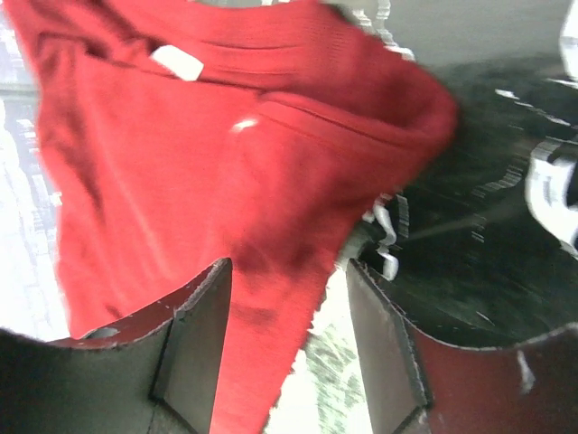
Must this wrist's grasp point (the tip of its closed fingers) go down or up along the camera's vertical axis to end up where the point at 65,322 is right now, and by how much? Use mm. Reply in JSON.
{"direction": "down", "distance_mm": 88}

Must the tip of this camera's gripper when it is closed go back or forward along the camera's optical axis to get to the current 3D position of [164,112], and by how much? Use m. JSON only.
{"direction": "forward", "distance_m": 0.034}

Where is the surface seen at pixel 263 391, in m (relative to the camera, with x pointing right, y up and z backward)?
(-0.017, -0.096, -0.198)

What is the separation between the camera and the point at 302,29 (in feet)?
0.436

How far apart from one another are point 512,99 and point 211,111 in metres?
0.121

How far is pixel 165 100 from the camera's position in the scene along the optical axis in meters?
0.181

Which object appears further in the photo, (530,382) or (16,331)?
(16,331)

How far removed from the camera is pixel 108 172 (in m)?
0.230

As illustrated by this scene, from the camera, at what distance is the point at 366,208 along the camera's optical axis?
0.460 feet

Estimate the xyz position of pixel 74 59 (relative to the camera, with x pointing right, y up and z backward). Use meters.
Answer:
(-0.138, 0.102, -0.220)

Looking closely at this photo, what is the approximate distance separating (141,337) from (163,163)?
0.142 m

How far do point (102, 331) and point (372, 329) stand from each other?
0.240 feet

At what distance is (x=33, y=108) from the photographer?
287mm

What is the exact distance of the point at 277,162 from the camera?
0.145m

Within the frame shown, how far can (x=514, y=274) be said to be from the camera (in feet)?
0.388

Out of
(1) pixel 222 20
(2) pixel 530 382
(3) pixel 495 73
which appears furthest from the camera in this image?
(1) pixel 222 20

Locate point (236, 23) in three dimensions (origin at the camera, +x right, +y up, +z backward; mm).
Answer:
(-24, 84, -149)

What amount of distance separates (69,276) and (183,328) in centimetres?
27.2

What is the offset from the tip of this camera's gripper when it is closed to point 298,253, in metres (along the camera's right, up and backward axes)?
(0.004, 0.005, -0.008)

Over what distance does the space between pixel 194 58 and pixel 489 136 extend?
0.430 ft

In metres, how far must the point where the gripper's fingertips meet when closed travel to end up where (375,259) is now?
0.036

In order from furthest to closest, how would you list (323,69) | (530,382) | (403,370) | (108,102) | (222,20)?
(108,102) > (222,20) > (323,69) > (403,370) > (530,382)

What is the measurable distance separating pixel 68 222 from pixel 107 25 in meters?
0.156

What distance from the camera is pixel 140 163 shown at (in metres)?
0.204

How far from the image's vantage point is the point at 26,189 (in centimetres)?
34.0

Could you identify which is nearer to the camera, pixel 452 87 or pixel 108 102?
pixel 452 87

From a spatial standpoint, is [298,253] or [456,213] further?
[298,253]
